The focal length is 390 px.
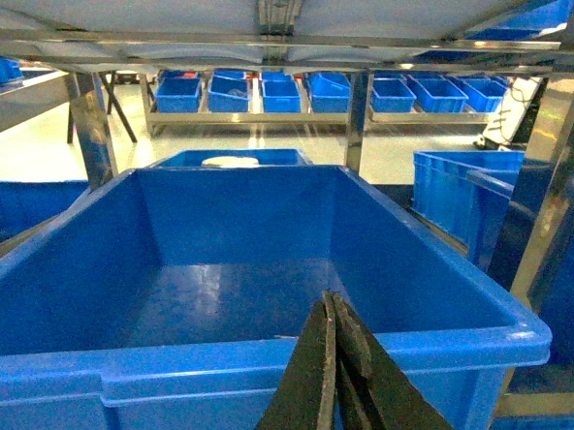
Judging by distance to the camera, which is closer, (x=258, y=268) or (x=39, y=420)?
(x=39, y=420)

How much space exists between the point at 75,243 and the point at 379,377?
0.389m

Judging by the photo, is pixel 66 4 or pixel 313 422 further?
pixel 66 4

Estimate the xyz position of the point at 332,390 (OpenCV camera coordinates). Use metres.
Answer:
(0.008, 0.031, 0.069)

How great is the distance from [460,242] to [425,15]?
0.551 m

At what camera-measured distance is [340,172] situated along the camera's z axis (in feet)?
2.058

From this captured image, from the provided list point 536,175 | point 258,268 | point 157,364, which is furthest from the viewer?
point 258,268

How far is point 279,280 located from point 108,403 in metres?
0.452

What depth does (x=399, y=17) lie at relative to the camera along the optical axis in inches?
15.00

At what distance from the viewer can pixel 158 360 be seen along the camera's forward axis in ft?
0.600

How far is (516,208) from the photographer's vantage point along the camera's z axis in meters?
0.328

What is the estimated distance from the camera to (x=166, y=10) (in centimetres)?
35.6

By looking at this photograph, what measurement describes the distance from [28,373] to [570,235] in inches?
14.79

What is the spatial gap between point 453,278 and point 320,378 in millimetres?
245

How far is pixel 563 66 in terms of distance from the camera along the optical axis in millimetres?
280

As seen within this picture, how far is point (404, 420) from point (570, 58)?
31.3cm

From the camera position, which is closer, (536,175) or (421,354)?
(421,354)

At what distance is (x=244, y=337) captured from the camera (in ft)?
1.629

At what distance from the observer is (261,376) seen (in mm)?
182

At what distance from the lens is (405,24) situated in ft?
1.335

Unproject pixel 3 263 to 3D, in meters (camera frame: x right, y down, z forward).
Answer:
(-0.206, 0.036, 0.289)

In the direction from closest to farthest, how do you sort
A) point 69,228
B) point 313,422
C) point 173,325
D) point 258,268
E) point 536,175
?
point 313,422 → point 536,175 → point 69,228 → point 173,325 → point 258,268

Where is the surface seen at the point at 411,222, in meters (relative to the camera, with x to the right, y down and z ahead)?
(0.121, 0.007, 0.381)
